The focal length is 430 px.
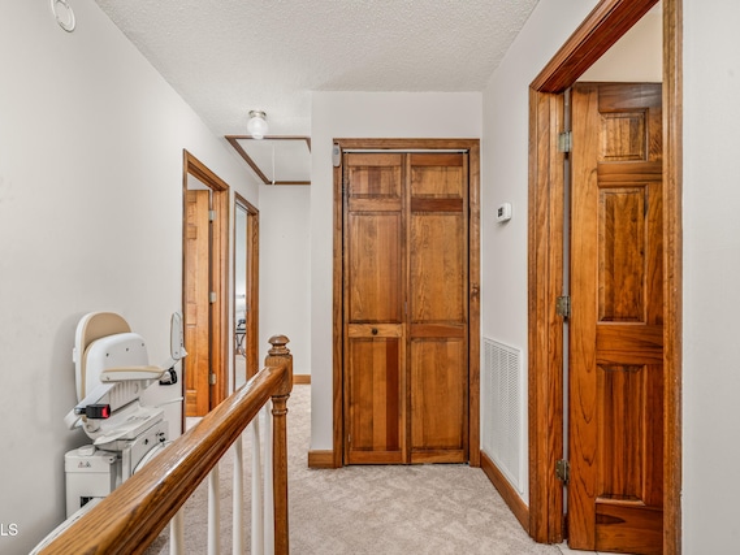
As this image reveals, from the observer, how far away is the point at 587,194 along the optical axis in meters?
1.93

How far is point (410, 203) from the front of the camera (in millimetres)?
2864

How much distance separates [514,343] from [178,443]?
6.24 ft

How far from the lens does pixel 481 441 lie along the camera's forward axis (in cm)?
280

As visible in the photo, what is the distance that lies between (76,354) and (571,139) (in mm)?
2289

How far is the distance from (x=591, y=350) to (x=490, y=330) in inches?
30.3

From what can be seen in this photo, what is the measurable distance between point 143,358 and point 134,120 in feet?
4.19

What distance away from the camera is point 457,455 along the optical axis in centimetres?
284

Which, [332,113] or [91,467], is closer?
[91,467]

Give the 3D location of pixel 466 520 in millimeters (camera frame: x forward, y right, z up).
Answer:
(2162, 482, -1218)

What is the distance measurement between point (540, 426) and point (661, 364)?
0.58 m

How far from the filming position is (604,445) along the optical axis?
193cm

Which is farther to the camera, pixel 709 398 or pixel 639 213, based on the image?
pixel 639 213

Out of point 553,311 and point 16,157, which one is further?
point 553,311

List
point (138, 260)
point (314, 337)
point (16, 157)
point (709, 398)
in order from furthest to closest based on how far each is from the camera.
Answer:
point (314, 337) > point (138, 260) > point (16, 157) > point (709, 398)

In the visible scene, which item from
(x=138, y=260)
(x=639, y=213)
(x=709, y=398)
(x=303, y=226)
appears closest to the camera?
(x=709, y=398)

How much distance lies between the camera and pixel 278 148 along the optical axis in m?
4.07

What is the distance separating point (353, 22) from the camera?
2.09 meters

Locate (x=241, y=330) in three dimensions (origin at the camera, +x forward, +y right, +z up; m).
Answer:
(6.38, -1.92, -0.79)

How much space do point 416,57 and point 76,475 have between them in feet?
8.48

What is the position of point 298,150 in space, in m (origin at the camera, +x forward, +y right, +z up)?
(4.11, -0.69, 1.22)

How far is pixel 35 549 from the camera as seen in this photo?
4.88ft

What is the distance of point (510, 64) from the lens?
2344 millimetres
